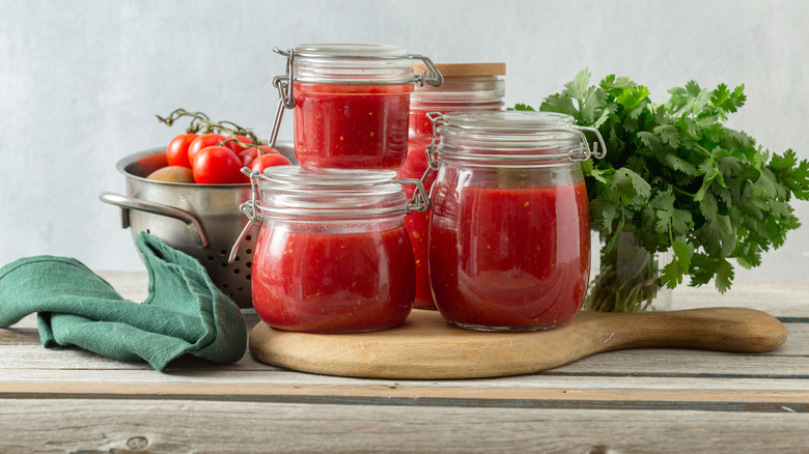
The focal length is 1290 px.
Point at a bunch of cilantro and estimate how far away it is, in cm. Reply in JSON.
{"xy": [678, 186], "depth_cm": 91.7}
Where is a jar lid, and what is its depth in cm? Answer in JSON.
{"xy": [330, 192], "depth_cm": 87.1}
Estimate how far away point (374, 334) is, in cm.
88.7
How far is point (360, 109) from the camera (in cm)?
88.3
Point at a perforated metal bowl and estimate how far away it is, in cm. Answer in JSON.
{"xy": [191, 218], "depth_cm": 100.2}
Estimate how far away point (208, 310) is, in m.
0.897
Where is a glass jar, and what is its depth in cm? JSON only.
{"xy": [420, 136], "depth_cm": 96.0}
